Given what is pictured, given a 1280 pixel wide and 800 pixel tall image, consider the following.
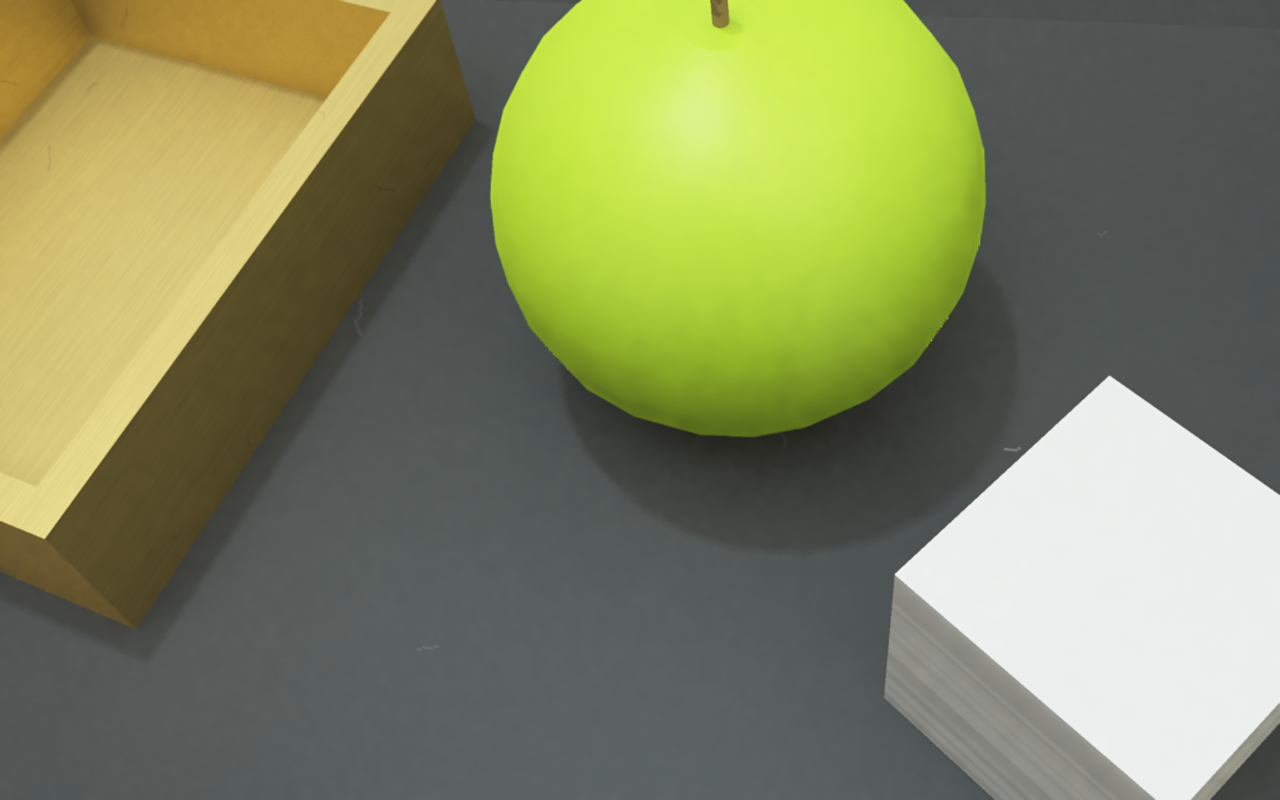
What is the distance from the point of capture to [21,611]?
9.55 inches

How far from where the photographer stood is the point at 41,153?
301mm

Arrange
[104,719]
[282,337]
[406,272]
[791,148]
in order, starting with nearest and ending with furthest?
[791,148], [104,719], [282,337], [406,272]

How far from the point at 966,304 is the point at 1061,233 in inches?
0.97

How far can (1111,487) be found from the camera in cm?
18.4

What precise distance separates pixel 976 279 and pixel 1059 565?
9.1cm

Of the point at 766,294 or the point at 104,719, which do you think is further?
the point at 104,719

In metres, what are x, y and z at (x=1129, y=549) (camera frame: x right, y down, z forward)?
(0.063, 0.019, 0.179)

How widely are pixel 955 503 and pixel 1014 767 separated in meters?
0.054

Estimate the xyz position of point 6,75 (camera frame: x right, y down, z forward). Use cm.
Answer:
(-13.7, -7.0, 30.2)

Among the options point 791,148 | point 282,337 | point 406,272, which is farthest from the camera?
point 406,272

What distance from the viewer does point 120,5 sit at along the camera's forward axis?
1.001ft

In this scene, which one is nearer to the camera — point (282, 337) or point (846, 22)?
point (846, 22)

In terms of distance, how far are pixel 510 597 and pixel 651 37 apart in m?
0.095

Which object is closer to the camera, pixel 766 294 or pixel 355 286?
pixel 766 294

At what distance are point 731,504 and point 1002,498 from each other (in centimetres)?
6.3

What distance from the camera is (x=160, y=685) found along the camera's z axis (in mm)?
232

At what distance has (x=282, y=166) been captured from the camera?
0.248 metres

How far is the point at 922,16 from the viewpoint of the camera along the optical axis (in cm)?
29.8

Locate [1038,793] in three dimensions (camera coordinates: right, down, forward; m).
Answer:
(0.054, 0.054, 0.190)

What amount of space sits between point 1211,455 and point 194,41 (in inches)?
8.95

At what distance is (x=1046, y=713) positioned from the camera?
17.1 cm

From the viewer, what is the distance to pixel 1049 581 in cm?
17.8
